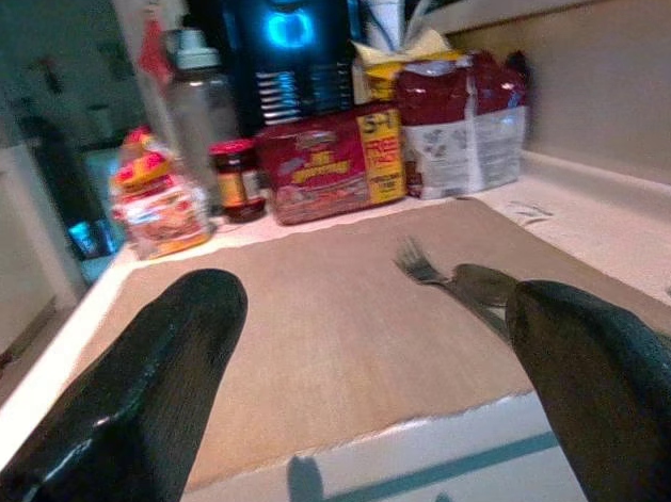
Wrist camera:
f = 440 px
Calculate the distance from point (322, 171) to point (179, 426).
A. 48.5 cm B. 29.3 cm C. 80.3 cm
A

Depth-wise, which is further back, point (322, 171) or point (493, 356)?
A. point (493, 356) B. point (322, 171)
B

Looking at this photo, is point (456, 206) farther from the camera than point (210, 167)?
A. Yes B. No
B

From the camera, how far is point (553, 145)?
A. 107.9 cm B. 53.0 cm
B

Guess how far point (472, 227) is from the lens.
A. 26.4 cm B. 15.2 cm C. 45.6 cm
C

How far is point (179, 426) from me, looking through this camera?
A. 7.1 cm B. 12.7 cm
A

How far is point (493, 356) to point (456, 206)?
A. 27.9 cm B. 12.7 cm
A

